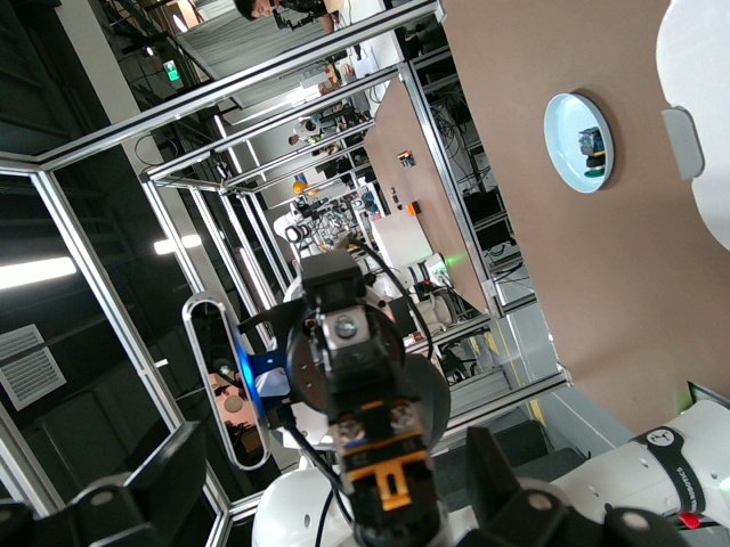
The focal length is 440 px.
Relative to my fingers, the switch at (389, 471) is on my right.
